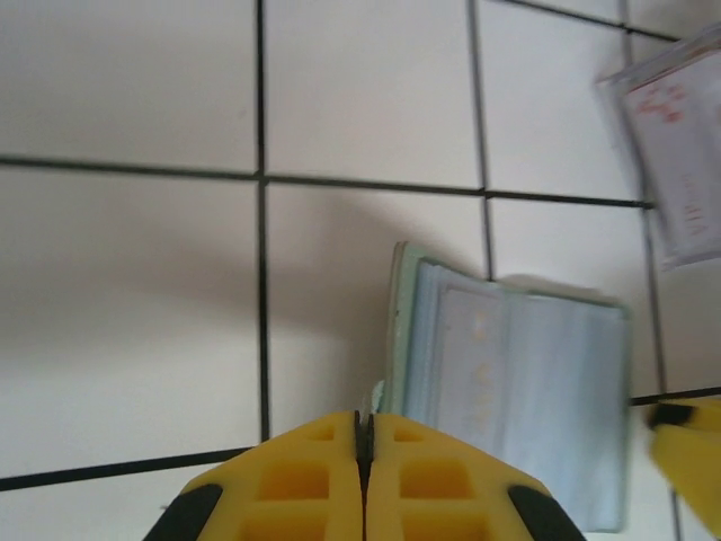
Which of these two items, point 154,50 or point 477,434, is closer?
point 154,50

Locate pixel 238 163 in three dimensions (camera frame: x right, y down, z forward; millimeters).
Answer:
(-45, -41, 167)

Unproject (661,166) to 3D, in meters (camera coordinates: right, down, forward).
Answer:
(0.154, -0.054, 0.224)

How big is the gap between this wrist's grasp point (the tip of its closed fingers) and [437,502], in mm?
37

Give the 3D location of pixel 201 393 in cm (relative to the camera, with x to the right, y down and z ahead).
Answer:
(-5.5, 4.2, 15.4)

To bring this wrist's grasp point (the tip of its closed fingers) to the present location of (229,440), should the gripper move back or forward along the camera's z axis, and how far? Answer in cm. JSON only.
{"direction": "forward", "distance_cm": 6.2}

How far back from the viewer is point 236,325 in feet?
0.526

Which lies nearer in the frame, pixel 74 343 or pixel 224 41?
pixel 74 343

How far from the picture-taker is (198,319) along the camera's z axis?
15.6 centimetres

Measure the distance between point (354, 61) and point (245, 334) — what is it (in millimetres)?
121

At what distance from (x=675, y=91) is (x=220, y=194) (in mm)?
219

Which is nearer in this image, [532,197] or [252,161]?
[252,161]

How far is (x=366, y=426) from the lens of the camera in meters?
0.083

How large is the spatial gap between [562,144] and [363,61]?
108 mm

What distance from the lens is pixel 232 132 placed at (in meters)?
0.167

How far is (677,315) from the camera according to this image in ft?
0.768

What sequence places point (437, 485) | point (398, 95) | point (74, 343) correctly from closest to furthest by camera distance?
1. point (437, 485)
2. point (74, 343)
3. point (398, 95)

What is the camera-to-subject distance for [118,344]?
14.7cm

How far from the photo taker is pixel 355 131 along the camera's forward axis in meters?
0.184

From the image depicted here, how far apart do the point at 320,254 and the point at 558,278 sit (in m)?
0.116

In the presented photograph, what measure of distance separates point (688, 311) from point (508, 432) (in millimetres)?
131

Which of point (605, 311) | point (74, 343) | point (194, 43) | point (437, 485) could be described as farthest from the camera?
point (605, 311)

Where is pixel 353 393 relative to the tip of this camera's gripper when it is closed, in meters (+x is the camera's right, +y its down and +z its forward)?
(-0.003, 0.012, 0.078)

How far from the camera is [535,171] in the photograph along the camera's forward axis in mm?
213

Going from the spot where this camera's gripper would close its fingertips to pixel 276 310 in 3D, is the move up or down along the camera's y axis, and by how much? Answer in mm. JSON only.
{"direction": "up", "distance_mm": 20}

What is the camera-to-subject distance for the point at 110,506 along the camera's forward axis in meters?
0.142

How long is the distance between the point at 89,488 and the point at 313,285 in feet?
0.323
